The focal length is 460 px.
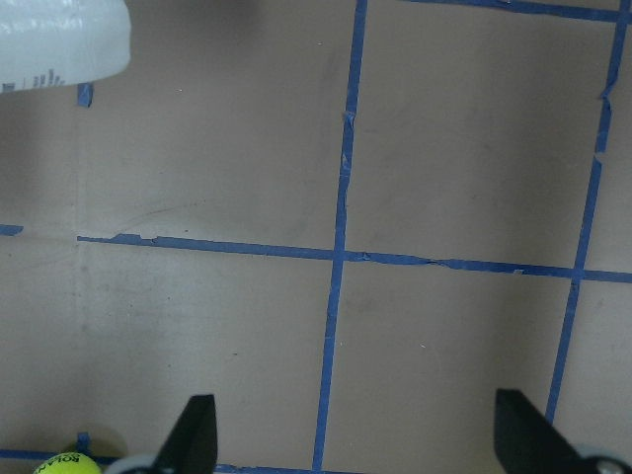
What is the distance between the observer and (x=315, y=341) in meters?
0.457

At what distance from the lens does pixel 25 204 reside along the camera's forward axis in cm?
42.9

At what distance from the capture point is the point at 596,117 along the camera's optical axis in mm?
425

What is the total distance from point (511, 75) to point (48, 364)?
1.730 ft

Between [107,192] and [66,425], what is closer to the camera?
[107,192]

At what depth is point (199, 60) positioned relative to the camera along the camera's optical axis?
1.342ft

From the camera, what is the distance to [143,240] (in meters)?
0.436

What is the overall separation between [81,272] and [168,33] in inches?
9.39

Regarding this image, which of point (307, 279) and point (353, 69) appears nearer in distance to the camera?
point (353, 69)

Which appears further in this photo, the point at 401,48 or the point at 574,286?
the point at 574,286

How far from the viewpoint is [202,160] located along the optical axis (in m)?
0.425

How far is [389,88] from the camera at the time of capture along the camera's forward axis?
0.417 metres

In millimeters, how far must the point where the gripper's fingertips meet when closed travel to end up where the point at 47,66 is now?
258

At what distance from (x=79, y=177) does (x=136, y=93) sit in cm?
9.5

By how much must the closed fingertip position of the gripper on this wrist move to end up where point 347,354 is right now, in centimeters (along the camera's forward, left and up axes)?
(30.1, -1.5, -6.1)

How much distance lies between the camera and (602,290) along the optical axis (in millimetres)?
455

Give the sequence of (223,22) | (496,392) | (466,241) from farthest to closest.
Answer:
(496,392) > (466,241) > (223,22)

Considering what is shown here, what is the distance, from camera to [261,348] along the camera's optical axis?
1.501 feet

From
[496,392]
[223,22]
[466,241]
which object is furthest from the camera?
[496,392]

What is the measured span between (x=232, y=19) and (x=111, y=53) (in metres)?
0.141

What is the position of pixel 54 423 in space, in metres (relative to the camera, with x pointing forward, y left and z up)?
(0.467, 0.275, -0.195)

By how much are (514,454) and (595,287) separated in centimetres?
39.0

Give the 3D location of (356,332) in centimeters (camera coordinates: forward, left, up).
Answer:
(45.7, -3.5, -9.9)

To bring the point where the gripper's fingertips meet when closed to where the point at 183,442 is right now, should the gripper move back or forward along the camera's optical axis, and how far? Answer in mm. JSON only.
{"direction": "back", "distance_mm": 44}

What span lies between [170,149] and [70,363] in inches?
9.42

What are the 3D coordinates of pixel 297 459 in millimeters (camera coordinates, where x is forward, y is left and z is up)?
(480, 25, -238)

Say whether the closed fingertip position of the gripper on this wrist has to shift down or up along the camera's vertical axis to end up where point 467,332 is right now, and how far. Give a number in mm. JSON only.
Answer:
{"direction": "down", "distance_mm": 39}
